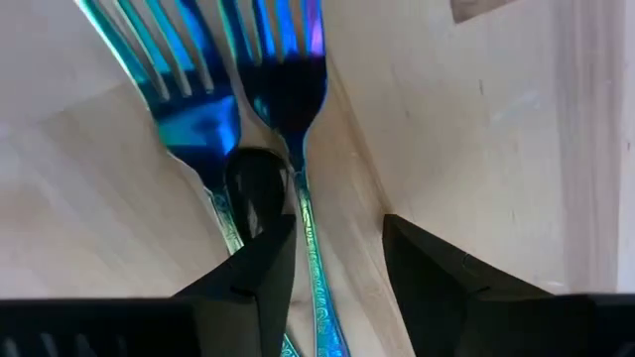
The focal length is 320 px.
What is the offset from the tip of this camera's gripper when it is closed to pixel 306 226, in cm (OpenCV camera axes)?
(-1.4, -0.2, 0.0)

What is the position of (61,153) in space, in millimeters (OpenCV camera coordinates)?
(-76, -7, 96)

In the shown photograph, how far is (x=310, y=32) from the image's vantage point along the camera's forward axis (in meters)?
0.082

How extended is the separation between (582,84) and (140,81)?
4.99 inches

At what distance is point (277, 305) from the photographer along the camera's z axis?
7.5 centimetres

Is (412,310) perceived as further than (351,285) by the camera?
No

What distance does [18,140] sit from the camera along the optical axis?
0.306 feet

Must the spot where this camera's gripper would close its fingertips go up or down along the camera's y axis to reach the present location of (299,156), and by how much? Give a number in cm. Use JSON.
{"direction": "up", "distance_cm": 2.5}

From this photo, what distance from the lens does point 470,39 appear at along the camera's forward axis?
8.8 cm

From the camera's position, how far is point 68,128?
9.3 centimetres

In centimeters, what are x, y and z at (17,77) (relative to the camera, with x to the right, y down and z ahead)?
(-8.0, -2.7, 8.6)

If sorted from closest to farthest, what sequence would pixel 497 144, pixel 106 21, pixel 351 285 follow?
pixel 106 21 < pixel 497 144 < pixel 351 285

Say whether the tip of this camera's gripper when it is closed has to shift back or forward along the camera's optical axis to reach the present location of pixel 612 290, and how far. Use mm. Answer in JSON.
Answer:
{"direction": "forward", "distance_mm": 25}

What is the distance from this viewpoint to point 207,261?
116 mm

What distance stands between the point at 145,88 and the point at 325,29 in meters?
0.051

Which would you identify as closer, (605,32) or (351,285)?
(605,32)

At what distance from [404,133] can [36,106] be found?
106mm

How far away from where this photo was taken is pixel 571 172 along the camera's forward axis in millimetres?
108

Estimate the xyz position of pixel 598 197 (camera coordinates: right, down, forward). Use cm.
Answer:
(10.0, 0.7, 11.3)

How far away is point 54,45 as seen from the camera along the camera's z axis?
0.273ft

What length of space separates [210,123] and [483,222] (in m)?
0.098

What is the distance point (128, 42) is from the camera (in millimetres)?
82

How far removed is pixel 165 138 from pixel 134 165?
0.053 ft

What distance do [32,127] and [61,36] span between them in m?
0.029

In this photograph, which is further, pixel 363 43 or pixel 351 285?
pixel 351 285

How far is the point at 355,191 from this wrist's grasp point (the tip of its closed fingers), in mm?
14

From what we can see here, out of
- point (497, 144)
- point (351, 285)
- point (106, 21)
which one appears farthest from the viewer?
point (351, 285)
